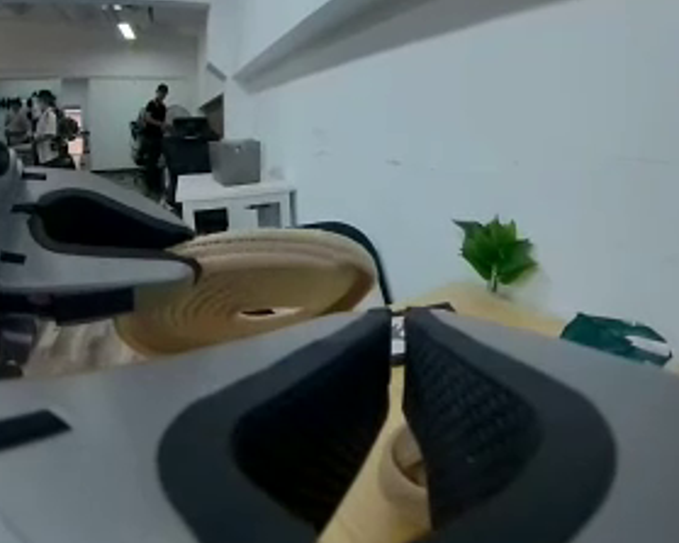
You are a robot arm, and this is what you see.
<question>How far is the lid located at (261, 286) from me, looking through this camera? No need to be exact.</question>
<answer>25 cm</answer>
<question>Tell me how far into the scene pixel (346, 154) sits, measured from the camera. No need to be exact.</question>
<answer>138 cm</answer>
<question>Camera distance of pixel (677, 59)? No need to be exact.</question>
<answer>33 cm</answer>
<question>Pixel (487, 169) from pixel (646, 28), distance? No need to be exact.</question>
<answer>43 cm</answer>
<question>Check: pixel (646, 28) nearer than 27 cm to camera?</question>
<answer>no</answer>
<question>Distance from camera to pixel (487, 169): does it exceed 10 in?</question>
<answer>yes</answer>
